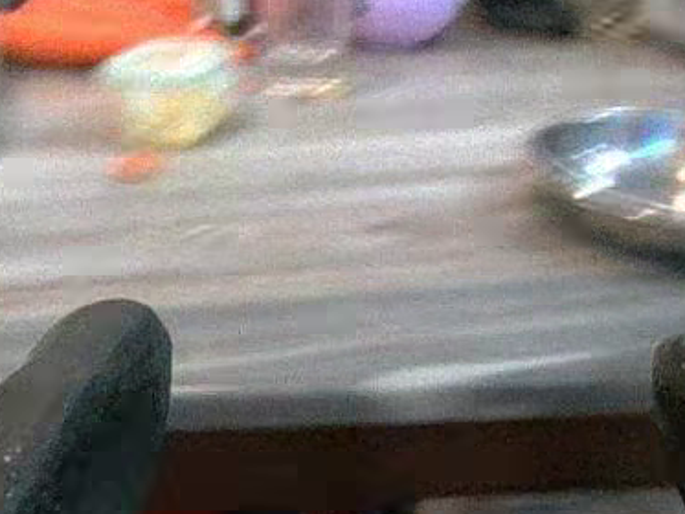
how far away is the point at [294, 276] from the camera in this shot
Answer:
approximately 31.7 centimeters
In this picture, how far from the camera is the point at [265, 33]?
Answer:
approximately 53.1 centimeters
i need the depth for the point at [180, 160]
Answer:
approximately 43.5 centimeters
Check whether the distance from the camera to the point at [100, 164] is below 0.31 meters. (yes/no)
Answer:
no
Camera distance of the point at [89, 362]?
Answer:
approximately 8.0 centimeters
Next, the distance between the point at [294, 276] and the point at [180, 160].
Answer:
approximately 15.2 centimeters
